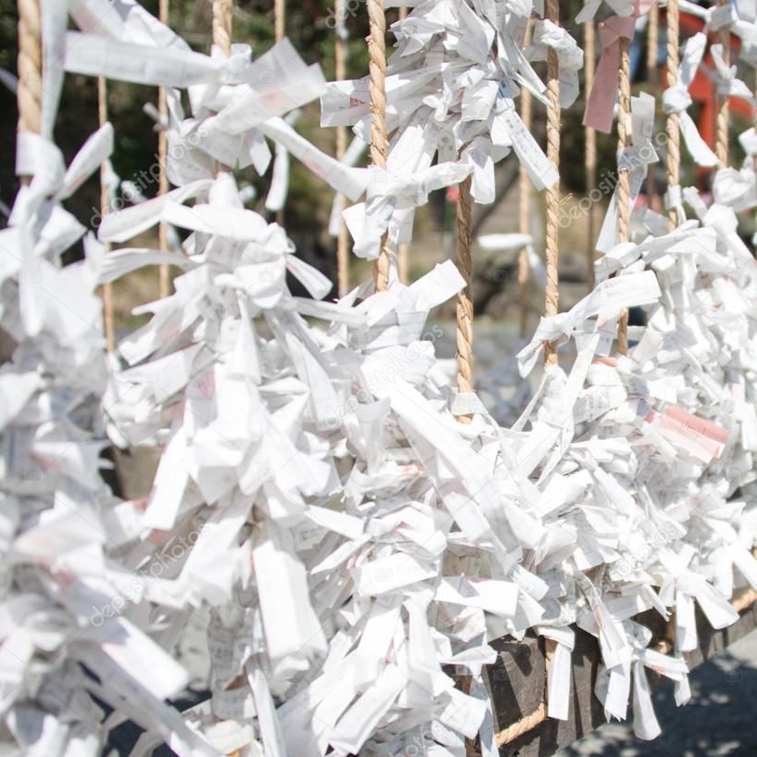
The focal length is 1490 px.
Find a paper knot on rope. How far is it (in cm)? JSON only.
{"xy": [632, 163], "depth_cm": 116.4}
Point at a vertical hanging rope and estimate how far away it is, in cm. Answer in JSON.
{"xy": [554, 193], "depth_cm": 110.1}
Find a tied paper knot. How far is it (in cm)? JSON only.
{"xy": [610, 61], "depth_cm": 117.8}
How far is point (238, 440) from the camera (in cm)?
84.5
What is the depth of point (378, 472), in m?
0.948
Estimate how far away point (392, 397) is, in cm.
94.9
